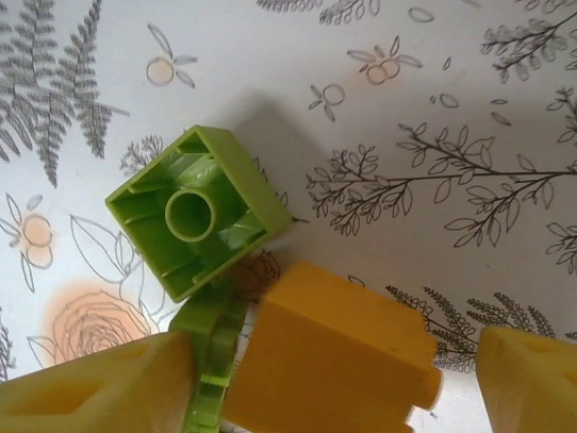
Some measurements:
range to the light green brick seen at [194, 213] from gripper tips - 2 in.
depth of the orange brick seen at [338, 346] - 3 in.
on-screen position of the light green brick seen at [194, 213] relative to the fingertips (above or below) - Above.
